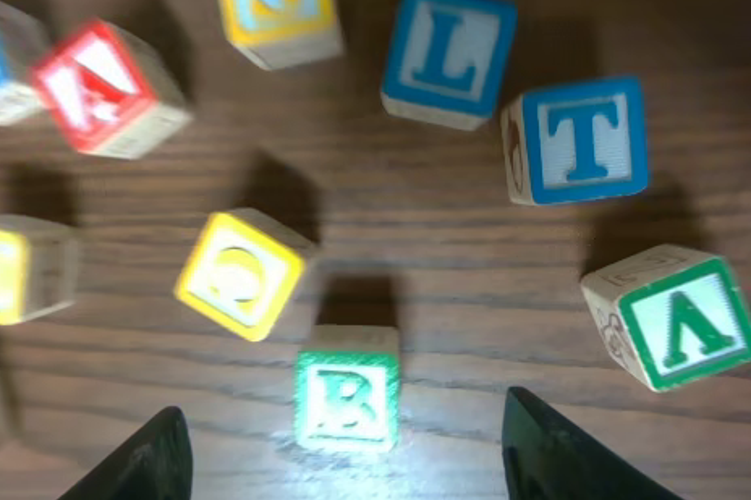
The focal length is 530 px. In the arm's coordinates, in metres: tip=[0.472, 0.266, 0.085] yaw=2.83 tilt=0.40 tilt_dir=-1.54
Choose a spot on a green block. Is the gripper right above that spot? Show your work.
Green block: at (348, 382)
Where the gripper would land: (359, 361)
Offset right in the image ~ -0.003 m
Offset up in the image ~ -0.006 m
Image right, in the arm's axes = (cos(yaw), sin(yaw)) = (cos(2.83), sin(2.83)) = (-0.952, 0.307)
Image up, in the arm's axes = (-sin(yaw), cos(yaw)) = (-0.307, -0.952)
Move = offset right * image right + offset up * image up = -0.003 * (-0.952, 0.307) + (-0.006) * (-0.307, -0.952) = (0.005, 0.005) m
Goal = tip + move = (0.472, 0.266) + (0.005, 0.005) = (0.477, 0.271) m
Length of the move = sqrt(0.005**2 + 0.005**2) = 0.007 m
Lined up (within 0.02 m)? 0.007 < 0.02, so yes
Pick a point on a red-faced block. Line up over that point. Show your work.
Red-faced block: at (104, 83)
Where the gripper would land: (359, 361)
Offset right in the image ~ -0.075 m
Offset up in the image ~ 0.080 m
Image right, in the arm's axes = (cos(yaw), sin(yaw)) = (cos(2.83), sin(2.83)) = (-0.952, 0.307)
Image up, in the arm's axes = (-sin(yaw), cos(yaw)) = (-0.307, -0.952)
Move = offset right * image right + offset up * image up = -0.075 * (-0.952, 0.307) + 0.080 * (-0.307, -0.952) = (0.047, -0.099) m
Goal = tip + move = (0.472, 0.266) + (0.047, -0.099) = (0.519, 0.167) m
Length of the move = sqrt(0.047**2 + (-0.099)**2) = 0.110 m
Lined up before the move (within 0.02 m)? 0.110 >= 0.02, so no
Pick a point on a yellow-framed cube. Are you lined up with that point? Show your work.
Yellow-framed cube: at (245, 269)
Where the gripper would land: (359, 361)
Offset right in the image ~ -0.034 m
Offset up in the image ~ 0.026 m
Image right, in the arm's axes = (cos(yaw), sin(yaw)) = (cos(2.83), sin(2.83)) = (-0.952, 0.307)
Image up, in the arm's axes = (-sin(yaw), cos(yaw)) = (-0.307, -0.952)
Move = offset right * image right + offset up * image up = -0.034 * (-0.952, 0.307) + 0.026 * (-0.307, -0.952) = (0.024, -0.035) m
Goal = tip + move = (0.472, 0.266) + (0.024, -0.035) = (0.496, 0.231) m
Length of the move = sqrt(0.024**2 + (-0.035)**2) = 0.042 m
Lined up (within 0.02 m)? 0.042 >= 0.02, so no
